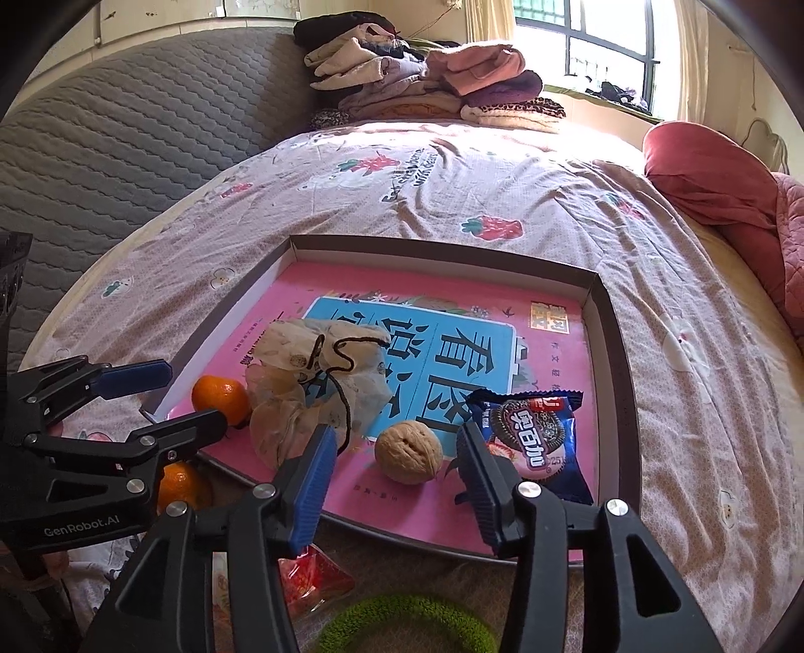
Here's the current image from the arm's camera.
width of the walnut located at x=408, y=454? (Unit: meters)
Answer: The breadth of the walnut located at x=408, y=454 is about 0.033m.
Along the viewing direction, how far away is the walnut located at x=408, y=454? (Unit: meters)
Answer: The distance from the camera to the walnut located at x=408, y=454 is 0.138m.
